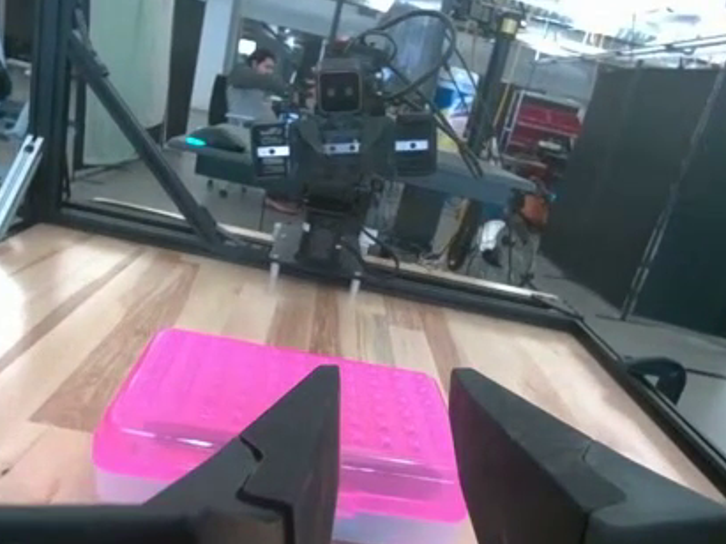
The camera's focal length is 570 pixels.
Along the camera's viewing axis, the spot at pixel <721, 126> is 11.4 feet out.
Of the spot at pixel <560, 71> and the spot at pixel <57, 428>, the one sitting further away is the spot at pixel <560, 71>.
The photo places the spot at pixel <599, 140> at a depth of 14.2 feet.
The photo places the spot at pixel <204, 18> at a depth of 12.9 feet.
The depth of the spot at pixel <147, 98> is 13.8 feet.
From where the picture was taken, the spot at pixel <700, 11> is about 14.1 feet away.
A straight line from the spot at pixel <204, 18> to the spot at pixel <599, 140> would be 9.7 feet long.
